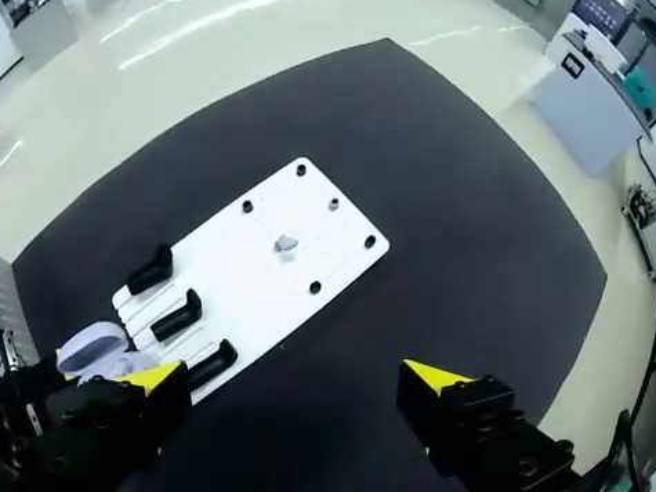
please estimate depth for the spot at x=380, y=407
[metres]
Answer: 0.269m
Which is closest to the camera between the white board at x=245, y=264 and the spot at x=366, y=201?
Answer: the white board at x=245, y=264
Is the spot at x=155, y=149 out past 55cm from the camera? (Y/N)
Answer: N
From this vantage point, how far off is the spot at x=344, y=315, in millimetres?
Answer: 301mm
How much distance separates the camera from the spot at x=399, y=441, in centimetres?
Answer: 25.6cm
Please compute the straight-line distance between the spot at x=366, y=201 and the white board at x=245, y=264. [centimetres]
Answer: 16.4cm
